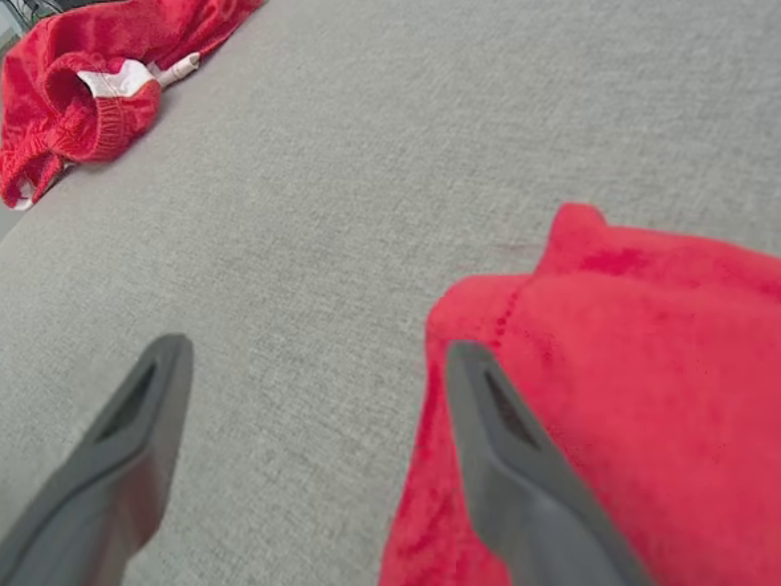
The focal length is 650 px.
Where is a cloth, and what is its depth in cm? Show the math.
Location: (101, 55)
Endpoints: (57, 14), (154, 118)
Span in pixels = sqrt((154 - 57)^2 + (118 - 14)^2) = 142 px
Actual span ≈ 9.9 cm
Distance = focal length * actual span / span in pixels = 650 * 9.9 / 142 = 45.3 cm
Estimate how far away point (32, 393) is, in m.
0.309
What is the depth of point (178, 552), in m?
0.204
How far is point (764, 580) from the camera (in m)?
0.083
